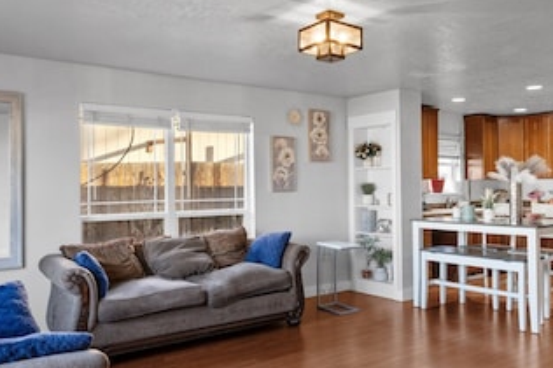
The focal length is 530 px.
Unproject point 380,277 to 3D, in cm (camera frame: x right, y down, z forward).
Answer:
(123, 110, 610)

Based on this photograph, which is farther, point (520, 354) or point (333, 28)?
point (520, 354)

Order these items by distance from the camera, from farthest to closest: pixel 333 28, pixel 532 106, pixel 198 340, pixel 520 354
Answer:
pixel 532 106, pixel 198 340, pixel 520 354, pixel 333 28

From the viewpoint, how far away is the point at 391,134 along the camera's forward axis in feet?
19.6

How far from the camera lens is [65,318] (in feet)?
13.2

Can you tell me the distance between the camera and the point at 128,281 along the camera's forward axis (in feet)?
15.1

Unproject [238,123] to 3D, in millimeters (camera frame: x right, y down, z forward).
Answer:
(-389, -644, 5715)

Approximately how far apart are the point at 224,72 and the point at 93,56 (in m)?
1.17

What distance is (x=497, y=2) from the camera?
309 centimetres

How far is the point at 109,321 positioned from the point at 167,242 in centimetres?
115

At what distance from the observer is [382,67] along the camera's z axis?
15.9 feet

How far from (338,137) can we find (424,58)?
2103 mm

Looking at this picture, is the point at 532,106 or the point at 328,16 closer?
the point at 328,16

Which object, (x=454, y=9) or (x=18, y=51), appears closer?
(x=454, y=9)

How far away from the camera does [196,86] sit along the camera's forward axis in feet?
17.9

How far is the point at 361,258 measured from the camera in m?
6.46

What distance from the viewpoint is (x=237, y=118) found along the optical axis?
18.7 feet

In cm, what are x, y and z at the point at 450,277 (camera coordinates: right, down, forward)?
(238, 128, 701)

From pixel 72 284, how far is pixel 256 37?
2227 millimetres

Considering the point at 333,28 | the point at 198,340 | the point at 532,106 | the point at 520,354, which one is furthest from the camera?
the point at 532,106

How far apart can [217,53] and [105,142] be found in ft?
4.69

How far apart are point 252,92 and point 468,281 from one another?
3.59 m

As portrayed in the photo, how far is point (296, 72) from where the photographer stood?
5075mm
